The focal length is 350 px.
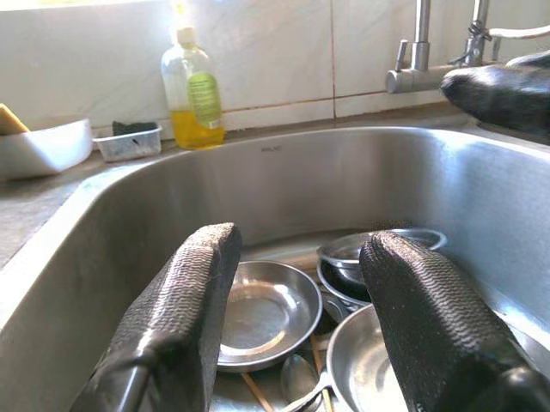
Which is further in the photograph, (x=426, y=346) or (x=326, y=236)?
(x=326, y=236)

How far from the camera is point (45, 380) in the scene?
0.184 m

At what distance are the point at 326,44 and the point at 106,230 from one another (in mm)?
412

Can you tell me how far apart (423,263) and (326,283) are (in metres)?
0.372

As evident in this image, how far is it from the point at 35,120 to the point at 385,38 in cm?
53.3

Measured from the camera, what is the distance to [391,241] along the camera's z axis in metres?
0.093

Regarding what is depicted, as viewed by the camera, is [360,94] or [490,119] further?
[360,94]

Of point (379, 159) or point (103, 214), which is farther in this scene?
point (379, 159)

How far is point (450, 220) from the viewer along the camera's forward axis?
18.23 inches

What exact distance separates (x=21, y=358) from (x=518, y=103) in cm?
24.4

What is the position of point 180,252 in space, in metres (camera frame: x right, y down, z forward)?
(-0.021, 0.010, 0.075)

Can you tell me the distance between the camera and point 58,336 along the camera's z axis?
0.692 ft

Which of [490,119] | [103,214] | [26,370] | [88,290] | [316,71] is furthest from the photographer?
[316,71]

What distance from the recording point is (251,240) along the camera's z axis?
55.8cm

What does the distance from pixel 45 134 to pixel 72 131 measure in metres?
0.031

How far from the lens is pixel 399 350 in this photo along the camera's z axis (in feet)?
0.258

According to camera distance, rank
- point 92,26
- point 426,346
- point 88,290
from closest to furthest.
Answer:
point 426,346
point 88,290
point 92,26

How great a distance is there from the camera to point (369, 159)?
519mm

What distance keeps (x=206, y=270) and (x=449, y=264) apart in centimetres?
5.3

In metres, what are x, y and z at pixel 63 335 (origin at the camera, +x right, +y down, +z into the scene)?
(-0.133, 0.081, 0.216)

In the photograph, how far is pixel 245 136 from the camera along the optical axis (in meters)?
0.523

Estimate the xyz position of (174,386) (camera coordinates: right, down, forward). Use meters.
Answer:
(-0.018, 0.032, 0.061)

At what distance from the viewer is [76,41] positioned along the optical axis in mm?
466
